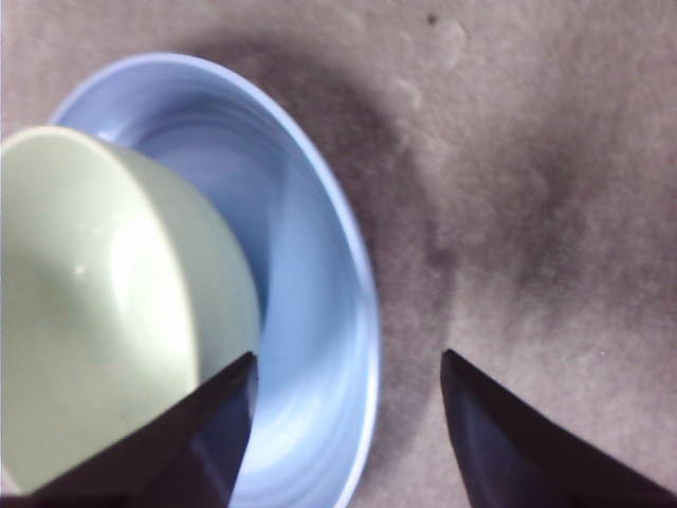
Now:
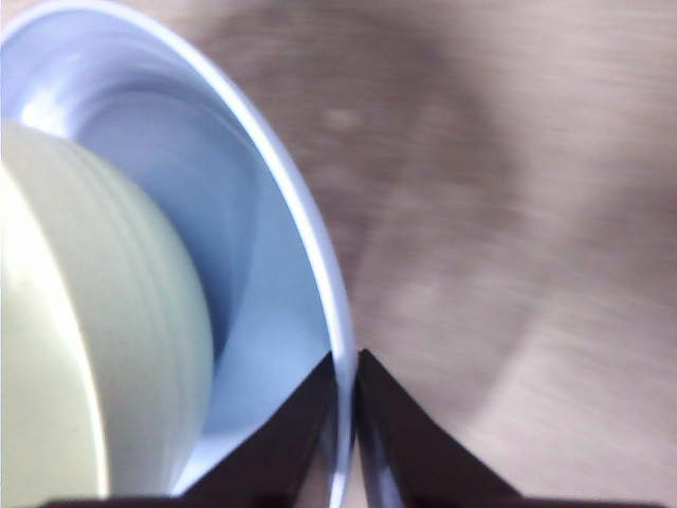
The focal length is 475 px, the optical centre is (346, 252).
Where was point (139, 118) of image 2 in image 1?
out of view
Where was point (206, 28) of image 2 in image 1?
[4, 54]
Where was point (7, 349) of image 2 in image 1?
out of view
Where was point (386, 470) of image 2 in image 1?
on the gripper
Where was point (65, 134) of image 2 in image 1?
out of view
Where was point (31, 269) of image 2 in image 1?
out of view
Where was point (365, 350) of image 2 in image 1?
on the gripper
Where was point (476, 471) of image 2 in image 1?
on the gripper
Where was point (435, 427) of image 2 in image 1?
on the gripper
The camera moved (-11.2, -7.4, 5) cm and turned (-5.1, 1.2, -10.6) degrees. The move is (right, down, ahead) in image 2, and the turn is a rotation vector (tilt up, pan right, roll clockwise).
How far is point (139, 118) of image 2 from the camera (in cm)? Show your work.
Match in image 1: out of view, so can't triangulate
Estimated depth ≈ 15.2 cm
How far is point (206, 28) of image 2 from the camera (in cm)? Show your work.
Match in image 1: (4, 54)
Lens distortion: small
With the camera's turn undone = (4, 54) rotated by (5.1, -1.2, 10.6) degrees = (21, -67)
Parallax in x = 21 − 206 = -185 px
Pixels from centre = 21 − 346 = -325 px
Depth = (focal length × move right − pixels from centre × move ahead) / parallax = (475 × (-11.2) − (-325) × 5) / (-185) = (-5320 − (-1625)) / (-185) = -3695 / (-185) = 20.0 cm
